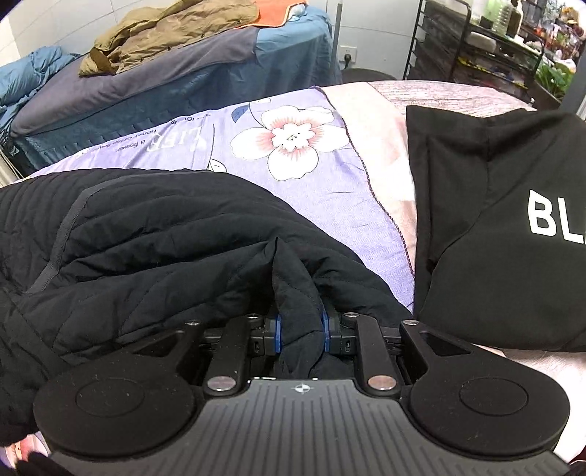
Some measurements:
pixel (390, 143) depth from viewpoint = 0.346 metres
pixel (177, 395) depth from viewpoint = 0.050 metres
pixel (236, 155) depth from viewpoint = 0.351 metres
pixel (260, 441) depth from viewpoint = 0.041 metres
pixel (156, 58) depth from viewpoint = 0.571 metres
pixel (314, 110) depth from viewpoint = 0.399 metres
